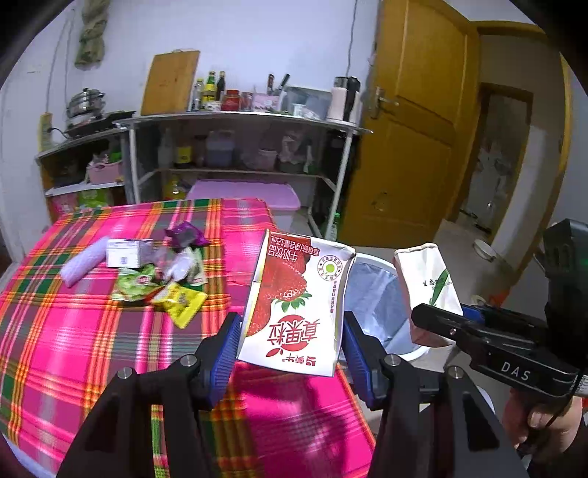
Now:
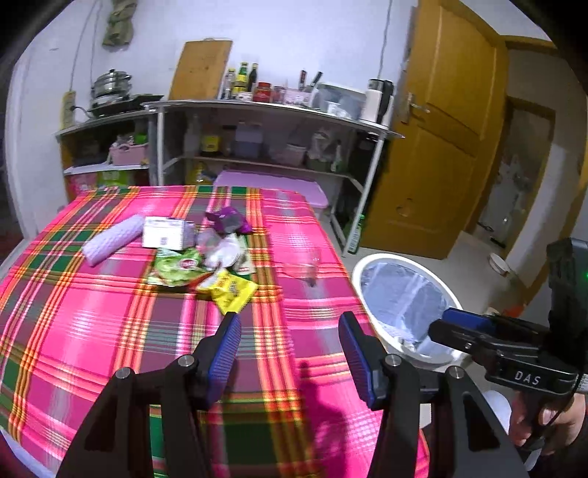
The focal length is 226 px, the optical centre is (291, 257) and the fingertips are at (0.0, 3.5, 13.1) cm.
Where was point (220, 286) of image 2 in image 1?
[170, 298]
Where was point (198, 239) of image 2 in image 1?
[155, 256]
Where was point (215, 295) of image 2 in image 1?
[167, 306]
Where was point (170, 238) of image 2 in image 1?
[129, 257]
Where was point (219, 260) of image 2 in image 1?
[171, 274]
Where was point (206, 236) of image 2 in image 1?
[161, 252]
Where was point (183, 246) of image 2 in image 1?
[141, 263]
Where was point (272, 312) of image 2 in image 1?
[219, 319]
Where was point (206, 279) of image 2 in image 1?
[159, 293]
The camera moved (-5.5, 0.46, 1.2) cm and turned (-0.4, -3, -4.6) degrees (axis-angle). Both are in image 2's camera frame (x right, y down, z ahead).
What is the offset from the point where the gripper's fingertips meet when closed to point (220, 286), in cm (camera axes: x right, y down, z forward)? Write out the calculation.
Same point in image 1: (170, 298)
Lens distortion: too large to triangulate
Depth by eye ~ 21.8 cm
Right of the camera ~ -7.1 cm
Down from the camera ~ 2.9 cm
Offset = (right, down, depth) - fingertips = (-7.1, 2.9, 21.8) - (0.0, 3.5, 13.1) = (-7.1, -0.6, 8.7) cm
Is that point where the fingertips would close? no
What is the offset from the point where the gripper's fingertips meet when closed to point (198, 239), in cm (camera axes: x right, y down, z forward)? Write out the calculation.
Same point in image 1: (155, 256)
Lens distortion: too large to triangulate
Depth by eye ~ 24.9 cm
Right of the camera ~ -10.9 cm
Down from the camera ~ -2.1 cm
Offset = (right, down, depth) - fingertips = (-10.9, -2.1, 24.9) - (0.0, 3.5, 13.1) = (-10.9, -5.6, 11.8) cm
Is that point where the fingertips would close? no
